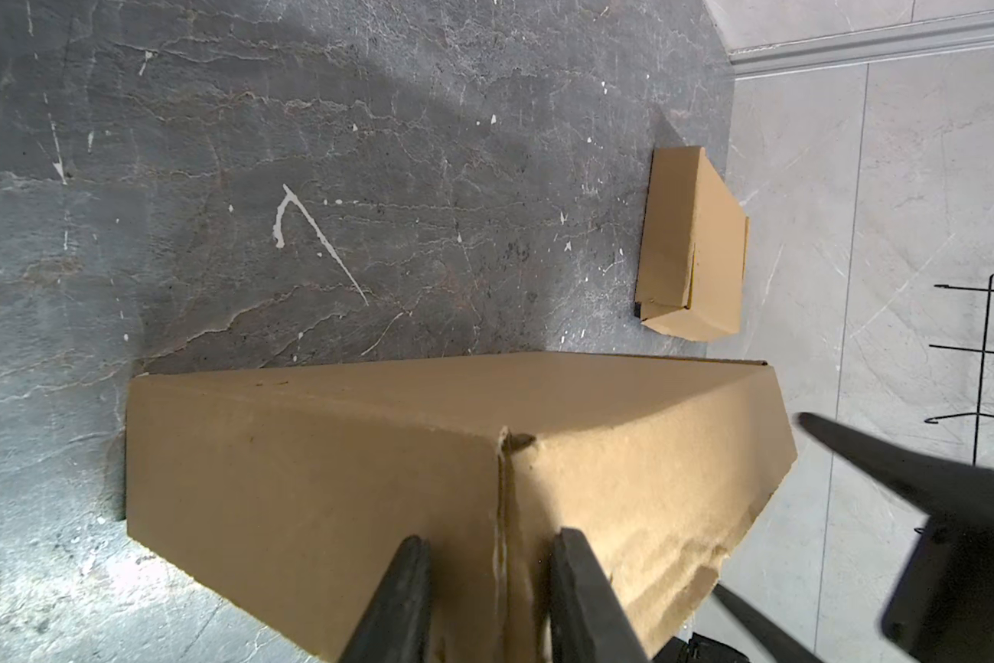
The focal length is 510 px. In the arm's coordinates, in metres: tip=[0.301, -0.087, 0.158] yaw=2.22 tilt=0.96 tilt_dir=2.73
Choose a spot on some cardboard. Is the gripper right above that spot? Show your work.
Cardboard: pixel (285, 471)
Going straight down, the gripper lands at: (159, 407)
Error right in the image ≈ -0.008 m (measured parallel to the ground, though from here the point appears right of the landing spot)
Error up in the image ≈ 0.006 m (measured parallel to the ground, though from here the point appears below the landing spot)
Image right, in the arm's axes = (cos(yaw), sin(yaw)) = (cos(2.22), sin(2.22)) = (-0.605, 0.797)
Image up, in the arm's axes = (-sin(yaw), cos(yaw)) = (-0.797, -0.605)
Move = error right × image right + error up × image up = -0.008 × (-0.605, 0.797) + 0.006 × (-0.797, -0.605) = (0.000, -0.010) m
New position = tip + move = (0.301, -0.087) + (0.000, -0.010) = (0.301, -0.097) m
Length of the move = √(0.000² + (-0.010)²) = 0.010 m
Lined up (within 0.02 m)? 0.010 < 0.02, so yes
